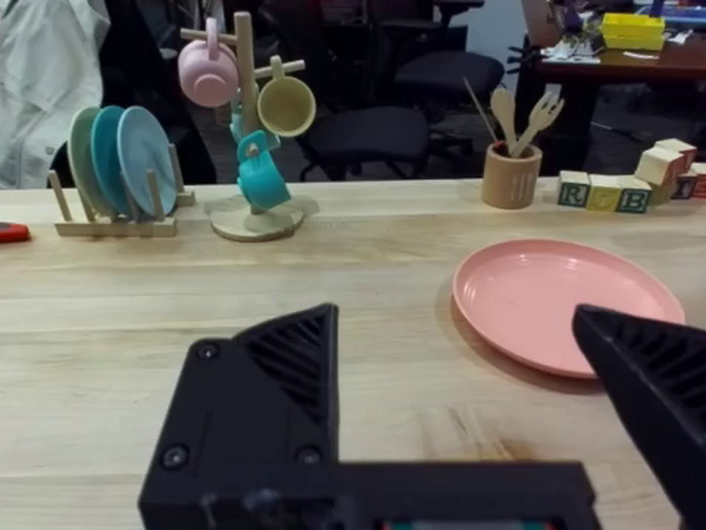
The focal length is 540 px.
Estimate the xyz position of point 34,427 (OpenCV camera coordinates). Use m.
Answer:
(-0.219, 0.112, 0.361)

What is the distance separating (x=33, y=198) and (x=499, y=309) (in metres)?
0.559

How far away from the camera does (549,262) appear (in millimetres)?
514

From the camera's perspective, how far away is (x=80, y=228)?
56.5 cm

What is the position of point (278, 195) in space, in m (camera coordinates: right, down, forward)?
(-0.073, -0.068, 0.523)

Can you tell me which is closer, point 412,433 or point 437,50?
point 412,433

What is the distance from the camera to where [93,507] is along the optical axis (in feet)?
1.030

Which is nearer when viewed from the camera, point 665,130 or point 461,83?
point 461,83

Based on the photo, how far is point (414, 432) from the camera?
14.16 inches

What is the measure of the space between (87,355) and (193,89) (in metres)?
0.252

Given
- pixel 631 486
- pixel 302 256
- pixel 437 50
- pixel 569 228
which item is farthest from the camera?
pixel 437 50

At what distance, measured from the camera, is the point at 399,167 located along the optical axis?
2.472 meters

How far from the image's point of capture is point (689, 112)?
11.145 feet

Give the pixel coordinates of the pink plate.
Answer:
(565, 306)

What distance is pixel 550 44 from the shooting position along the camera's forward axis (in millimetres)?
1450

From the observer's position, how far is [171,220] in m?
0.567

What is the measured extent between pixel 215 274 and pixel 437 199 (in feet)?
0.897

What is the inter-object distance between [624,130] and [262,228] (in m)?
3.169
